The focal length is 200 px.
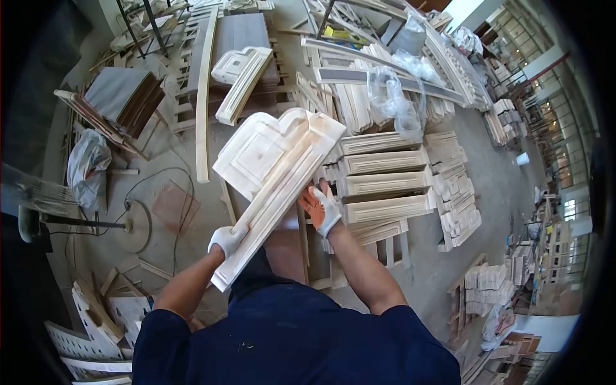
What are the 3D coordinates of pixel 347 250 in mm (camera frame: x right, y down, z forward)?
(108, 146, 445)

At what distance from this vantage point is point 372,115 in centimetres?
125.3

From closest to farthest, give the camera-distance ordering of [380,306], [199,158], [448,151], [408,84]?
[380,306] → [199,158] → [408,84] → [448,151]

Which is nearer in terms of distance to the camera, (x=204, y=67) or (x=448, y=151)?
(x=204, y=67)

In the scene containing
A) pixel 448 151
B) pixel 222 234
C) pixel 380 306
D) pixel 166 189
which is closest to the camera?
pixel 380 306

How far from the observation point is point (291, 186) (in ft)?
1.78

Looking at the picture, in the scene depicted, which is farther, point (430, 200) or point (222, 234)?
point (430, 200)

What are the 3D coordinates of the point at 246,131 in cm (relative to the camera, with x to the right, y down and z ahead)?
(-17.6, -17.8, 59.5)

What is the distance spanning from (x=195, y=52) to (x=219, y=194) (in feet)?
3.55

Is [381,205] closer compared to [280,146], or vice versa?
[280,146]

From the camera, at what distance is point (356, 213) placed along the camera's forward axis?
2.923 feet

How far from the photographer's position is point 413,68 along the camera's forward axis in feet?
3.63

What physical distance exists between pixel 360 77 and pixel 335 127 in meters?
0.68

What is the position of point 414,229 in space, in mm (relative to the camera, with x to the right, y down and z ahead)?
(1043, 389, 1617)

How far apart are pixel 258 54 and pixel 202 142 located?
2.249 feet

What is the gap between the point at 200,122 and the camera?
0.90 meters

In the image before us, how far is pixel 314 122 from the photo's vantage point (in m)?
0.57

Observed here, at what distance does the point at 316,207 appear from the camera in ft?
1.79

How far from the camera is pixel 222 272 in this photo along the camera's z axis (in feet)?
1.69

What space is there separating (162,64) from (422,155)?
2.44 meters

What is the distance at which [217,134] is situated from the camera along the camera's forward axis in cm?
138.8

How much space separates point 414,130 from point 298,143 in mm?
868

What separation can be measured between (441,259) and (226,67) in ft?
7.63
